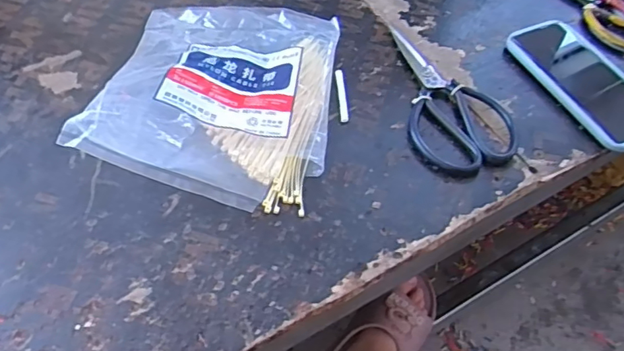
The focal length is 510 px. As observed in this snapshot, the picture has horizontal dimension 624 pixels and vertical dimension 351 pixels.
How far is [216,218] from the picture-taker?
42.6 centimetres

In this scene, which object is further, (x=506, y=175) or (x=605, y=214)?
(x=605, y=214)

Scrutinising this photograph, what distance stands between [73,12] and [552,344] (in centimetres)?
91.5

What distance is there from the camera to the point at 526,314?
0.96m

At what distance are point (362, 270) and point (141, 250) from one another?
6.85 inches

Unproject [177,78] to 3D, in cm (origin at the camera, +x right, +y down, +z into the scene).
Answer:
(-11.8, -8.5, 45.2)

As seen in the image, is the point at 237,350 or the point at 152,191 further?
the point at 152,191

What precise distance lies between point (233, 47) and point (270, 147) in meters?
0.13

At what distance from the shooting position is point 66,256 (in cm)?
40.4

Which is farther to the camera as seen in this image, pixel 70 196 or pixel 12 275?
pixel 70 196

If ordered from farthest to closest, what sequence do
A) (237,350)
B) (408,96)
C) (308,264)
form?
(408,96) → (308,264) → (237,350)

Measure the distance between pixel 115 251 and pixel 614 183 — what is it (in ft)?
3.28

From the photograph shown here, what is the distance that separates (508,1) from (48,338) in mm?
579

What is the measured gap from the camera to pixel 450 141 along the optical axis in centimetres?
47.5

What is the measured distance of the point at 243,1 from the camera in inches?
22.76

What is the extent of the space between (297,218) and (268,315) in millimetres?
84

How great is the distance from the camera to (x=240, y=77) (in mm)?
487

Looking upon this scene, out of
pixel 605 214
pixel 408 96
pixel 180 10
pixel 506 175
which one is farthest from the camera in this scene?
pixel 605 214

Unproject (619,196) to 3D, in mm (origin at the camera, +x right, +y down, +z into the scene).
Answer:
(550, 37, 914)

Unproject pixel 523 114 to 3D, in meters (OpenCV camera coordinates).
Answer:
(0.204, -0.059, 0.491)

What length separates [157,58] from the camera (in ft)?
1.59

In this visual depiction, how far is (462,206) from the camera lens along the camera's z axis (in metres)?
0.43

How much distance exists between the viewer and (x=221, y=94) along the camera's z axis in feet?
1.53
